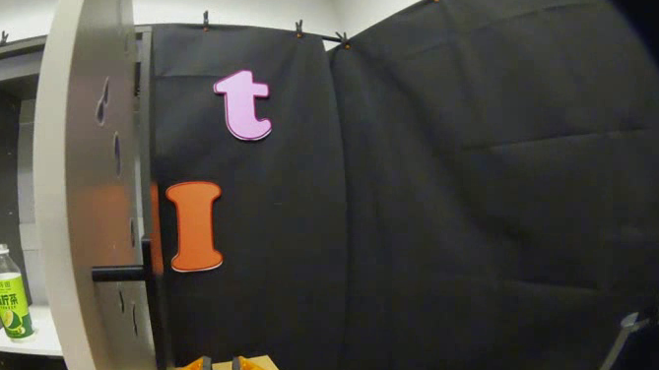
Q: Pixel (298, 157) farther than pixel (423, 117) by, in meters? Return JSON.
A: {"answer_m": 0.05}
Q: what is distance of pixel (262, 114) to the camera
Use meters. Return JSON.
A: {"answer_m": 0.37}
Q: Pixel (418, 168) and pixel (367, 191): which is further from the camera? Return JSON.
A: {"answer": "pixel (367, 191)"}
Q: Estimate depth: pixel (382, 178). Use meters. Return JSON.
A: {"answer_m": 0.38}
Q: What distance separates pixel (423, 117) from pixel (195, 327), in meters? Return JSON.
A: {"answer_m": 0.37}
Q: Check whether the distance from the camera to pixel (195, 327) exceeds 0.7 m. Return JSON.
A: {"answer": false}
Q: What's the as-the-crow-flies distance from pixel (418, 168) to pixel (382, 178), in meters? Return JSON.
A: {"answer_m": 0.05}
